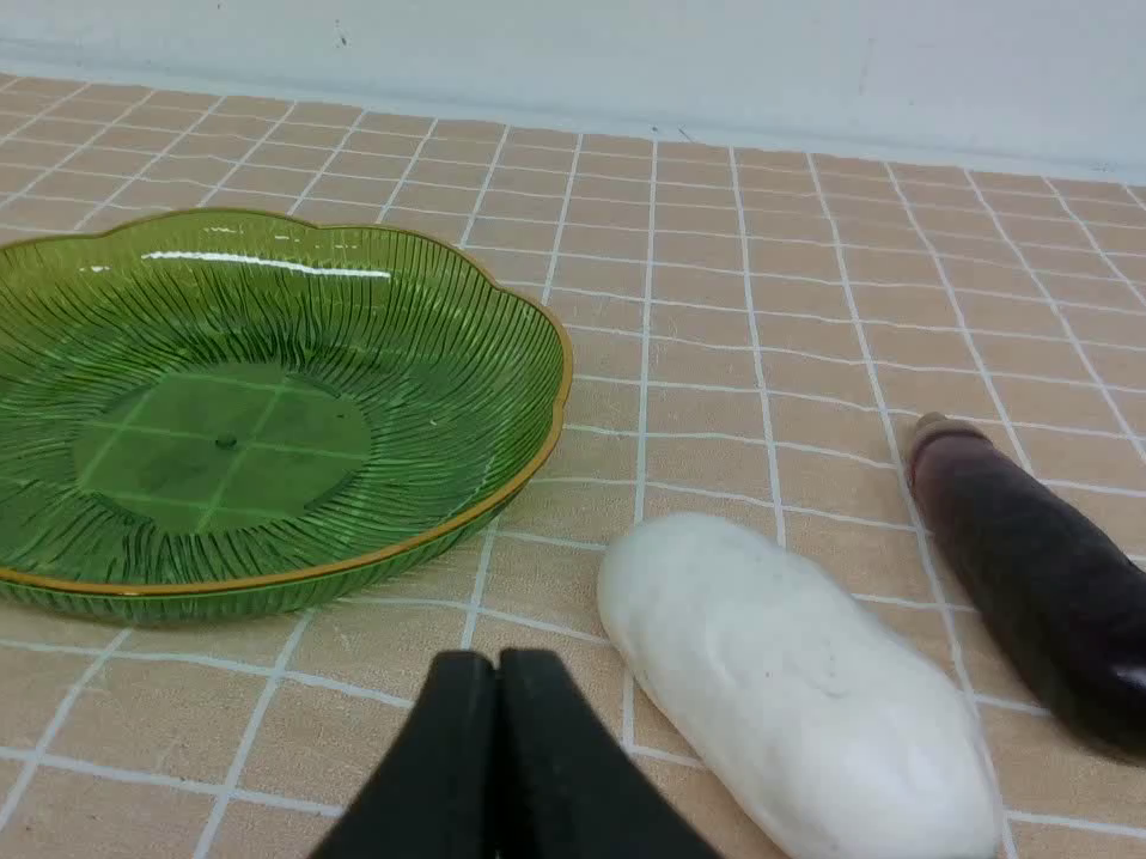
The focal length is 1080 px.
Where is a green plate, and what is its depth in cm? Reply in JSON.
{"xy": [439, 537], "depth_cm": 31.6}
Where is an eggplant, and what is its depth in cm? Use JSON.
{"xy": [1047, 586], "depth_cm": 30.8}
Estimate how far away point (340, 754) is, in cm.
28.6
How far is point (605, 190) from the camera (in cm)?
65.0
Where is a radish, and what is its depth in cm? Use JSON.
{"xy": [796, 695], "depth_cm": 25.2}
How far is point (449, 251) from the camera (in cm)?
46.1
